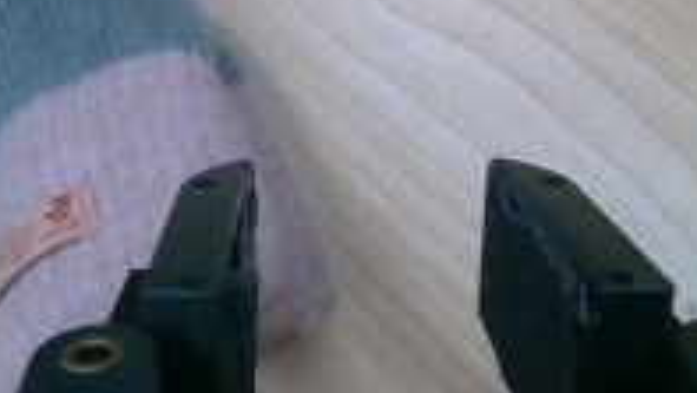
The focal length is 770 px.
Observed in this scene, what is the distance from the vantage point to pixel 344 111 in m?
0.180

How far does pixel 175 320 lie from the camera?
0.073 m

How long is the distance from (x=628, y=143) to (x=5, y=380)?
0.456 ft

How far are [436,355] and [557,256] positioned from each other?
86 mm

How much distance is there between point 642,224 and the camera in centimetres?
16.6

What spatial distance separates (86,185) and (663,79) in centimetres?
13.1

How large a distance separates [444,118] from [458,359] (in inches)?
2.14

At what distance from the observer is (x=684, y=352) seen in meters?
0.068

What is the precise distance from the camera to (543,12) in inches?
7.35

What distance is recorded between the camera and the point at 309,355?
16.0 centimetres

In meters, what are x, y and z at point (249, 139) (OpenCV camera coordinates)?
(-0.022, -0.013, 0.168)

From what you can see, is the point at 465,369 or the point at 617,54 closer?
the point at 465,369

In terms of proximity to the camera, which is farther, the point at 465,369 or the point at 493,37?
the point at 493,37

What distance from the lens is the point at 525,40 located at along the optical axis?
0.184 meters

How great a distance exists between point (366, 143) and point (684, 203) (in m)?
0.069

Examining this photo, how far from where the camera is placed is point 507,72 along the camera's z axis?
0.181m

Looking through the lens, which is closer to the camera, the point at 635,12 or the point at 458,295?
the point at 458,295

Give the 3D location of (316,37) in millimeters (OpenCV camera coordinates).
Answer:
(-8, -39, 188)

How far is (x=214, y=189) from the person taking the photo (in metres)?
0.096

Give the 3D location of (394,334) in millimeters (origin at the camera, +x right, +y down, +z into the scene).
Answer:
(9, 28, 161)
